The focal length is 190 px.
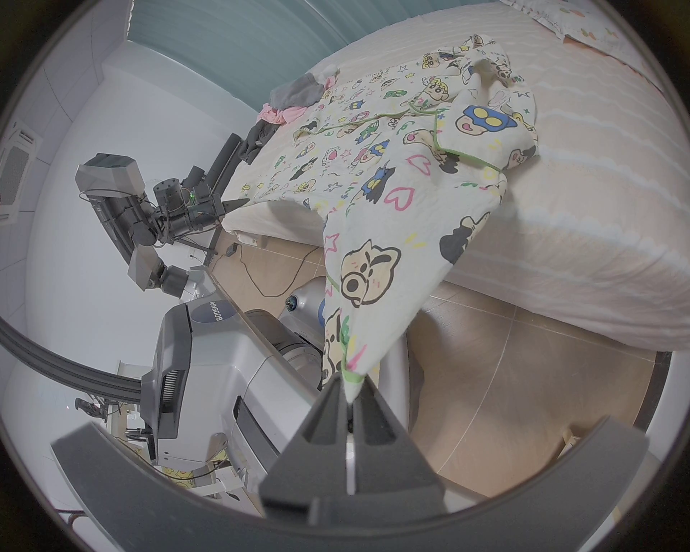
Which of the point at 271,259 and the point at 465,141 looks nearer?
the point at 465,141

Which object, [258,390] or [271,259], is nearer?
[258,390]

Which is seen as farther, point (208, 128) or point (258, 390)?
point (208, 128)

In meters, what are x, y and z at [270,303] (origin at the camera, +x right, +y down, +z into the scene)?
(-0.455, 0.164, 1.084)

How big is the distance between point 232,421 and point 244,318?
139mm

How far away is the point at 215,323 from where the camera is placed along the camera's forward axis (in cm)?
21.8

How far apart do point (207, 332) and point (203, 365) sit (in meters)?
0.043

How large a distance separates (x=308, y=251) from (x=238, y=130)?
2379 mm

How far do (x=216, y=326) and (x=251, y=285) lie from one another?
120.6 centimetres

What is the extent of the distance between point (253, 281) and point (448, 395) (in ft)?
4.353

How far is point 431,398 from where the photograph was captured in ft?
1.489

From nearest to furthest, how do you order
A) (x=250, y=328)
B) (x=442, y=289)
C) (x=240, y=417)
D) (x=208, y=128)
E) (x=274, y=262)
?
(x=240, y=417) → (x=250, y=328) → (x=442, y=289) → (x=274, y=262) → (x=208, y=128)

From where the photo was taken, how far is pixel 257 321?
1.114ft

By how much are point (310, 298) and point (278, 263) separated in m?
0.735

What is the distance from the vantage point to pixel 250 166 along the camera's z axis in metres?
0.742

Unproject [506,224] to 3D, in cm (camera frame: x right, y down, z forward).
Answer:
(16.4, -5.3, 14.9)

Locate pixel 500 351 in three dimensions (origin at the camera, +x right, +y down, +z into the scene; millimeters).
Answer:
(419, 200, 388)

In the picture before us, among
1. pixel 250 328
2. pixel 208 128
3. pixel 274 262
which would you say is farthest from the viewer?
pixel 208 128

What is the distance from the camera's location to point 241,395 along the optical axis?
0.534ft

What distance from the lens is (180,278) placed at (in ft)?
1.362

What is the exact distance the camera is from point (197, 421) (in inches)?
5.92

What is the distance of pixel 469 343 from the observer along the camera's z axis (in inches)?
17.61

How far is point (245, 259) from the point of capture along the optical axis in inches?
59.18
